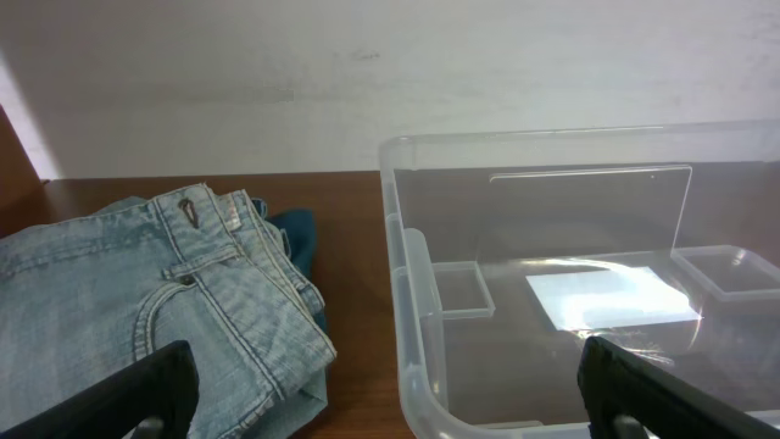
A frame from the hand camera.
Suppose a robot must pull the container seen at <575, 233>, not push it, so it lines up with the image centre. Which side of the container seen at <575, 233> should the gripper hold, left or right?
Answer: left
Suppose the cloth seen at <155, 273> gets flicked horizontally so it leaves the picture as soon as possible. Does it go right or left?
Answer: left
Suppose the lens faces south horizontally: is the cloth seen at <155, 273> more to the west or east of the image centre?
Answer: east
